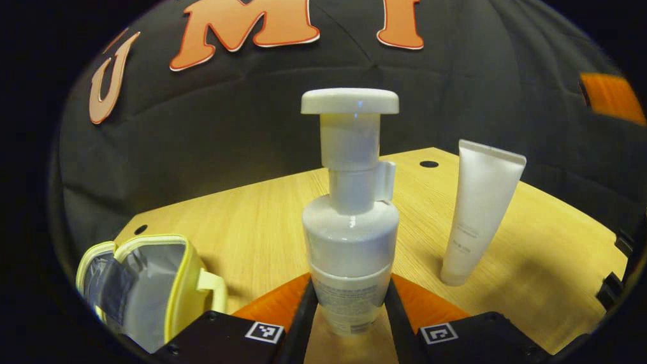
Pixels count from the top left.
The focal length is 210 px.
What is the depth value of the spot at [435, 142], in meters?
I'd say 0.661m.
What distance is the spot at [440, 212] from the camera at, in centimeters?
Close to 31.4cm.
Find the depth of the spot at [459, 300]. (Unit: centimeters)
Approximately 15.4cm.
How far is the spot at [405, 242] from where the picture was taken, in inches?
Around 10.5in.
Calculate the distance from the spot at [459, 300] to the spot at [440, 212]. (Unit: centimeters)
Roughly 19.4cm in a straight line.
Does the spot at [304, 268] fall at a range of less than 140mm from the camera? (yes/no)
no
